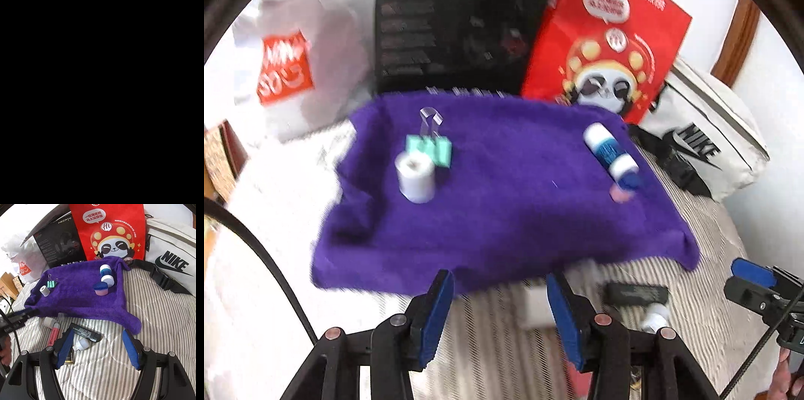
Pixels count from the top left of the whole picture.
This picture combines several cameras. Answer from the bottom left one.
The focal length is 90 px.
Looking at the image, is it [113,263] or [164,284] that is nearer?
[164,284]

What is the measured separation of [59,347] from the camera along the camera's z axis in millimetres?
73

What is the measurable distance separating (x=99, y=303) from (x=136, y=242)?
244 mm

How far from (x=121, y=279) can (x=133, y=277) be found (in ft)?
0.228

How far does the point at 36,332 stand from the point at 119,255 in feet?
1.247

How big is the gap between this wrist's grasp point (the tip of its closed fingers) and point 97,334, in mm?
66

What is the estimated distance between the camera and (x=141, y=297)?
0.759 ft

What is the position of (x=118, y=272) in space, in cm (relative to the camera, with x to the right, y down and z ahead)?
(5.9, -8.6, 25.9)

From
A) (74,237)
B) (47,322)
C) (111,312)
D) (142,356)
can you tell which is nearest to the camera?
(142,356)

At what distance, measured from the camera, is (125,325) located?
0.605ft

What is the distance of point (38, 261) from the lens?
0.353 meters

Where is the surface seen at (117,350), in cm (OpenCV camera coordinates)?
(4.0, 9.7, 16.7)

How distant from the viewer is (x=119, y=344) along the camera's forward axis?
0.173m

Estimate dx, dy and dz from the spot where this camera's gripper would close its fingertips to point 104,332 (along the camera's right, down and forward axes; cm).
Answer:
(1.2, 2.4, 6.7)

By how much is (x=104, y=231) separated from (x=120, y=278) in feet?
0.576

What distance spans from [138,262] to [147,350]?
0.305 metres

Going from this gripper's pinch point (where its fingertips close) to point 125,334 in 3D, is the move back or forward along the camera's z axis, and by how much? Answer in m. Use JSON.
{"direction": "back", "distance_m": 0.026}

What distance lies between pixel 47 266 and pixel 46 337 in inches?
14.66

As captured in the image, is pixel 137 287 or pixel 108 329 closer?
pixel 108 329

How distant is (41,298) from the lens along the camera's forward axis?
0.310 metres

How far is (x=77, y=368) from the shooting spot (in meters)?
0.156

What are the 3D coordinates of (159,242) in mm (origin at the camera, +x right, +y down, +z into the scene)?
(194, -194, 199)

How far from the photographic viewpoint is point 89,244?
29.0 cm

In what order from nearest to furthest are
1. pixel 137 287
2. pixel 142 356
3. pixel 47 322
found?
pixel 142 356 → pixel 47 322 → pixel 137 287

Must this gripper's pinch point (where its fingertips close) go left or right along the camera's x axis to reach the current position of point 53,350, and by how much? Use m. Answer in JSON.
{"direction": "left", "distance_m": 0.042}

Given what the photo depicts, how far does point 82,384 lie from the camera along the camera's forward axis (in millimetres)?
131
